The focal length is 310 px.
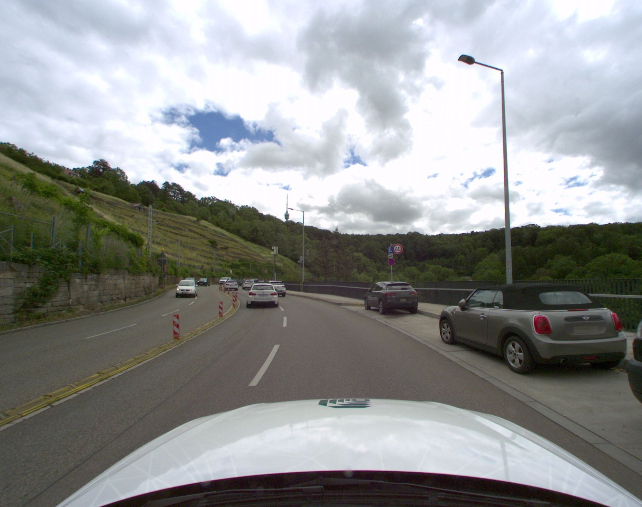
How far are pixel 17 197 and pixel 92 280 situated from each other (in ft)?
28.5

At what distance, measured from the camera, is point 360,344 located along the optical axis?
7.33m

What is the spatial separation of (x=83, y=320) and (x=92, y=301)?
287 centimetres

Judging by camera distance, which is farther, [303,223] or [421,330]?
[303,223]

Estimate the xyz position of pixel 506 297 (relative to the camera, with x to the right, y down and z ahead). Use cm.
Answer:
(329, 75, 530)

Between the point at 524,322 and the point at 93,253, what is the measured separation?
19359 mm

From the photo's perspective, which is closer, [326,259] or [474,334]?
[474,334]

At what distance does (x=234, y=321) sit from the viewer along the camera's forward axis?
1232cm

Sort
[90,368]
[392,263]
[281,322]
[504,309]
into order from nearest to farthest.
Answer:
1. [504,309]
2. [90,368]
3. [281,322]
4. [392,263]

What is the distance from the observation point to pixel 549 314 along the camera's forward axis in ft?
14.9

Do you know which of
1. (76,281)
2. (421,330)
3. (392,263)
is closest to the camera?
(421,330)

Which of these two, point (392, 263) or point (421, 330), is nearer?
point (421, 330)

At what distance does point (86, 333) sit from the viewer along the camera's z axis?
1062 centimetres

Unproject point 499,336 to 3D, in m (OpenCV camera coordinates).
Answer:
(3.13, 1.42, 5.19)

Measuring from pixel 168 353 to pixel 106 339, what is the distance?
12.4 ft

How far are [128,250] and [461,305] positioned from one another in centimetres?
2531

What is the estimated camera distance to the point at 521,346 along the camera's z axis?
15.3 ft

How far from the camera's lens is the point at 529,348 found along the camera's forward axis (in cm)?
454

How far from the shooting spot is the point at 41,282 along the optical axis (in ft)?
45.4

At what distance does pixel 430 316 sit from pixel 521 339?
26.7ft

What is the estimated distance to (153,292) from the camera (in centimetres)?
2991

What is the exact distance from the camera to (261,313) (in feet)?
49.7

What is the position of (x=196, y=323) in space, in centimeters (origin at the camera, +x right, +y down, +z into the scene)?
(-477, 267, 1231)
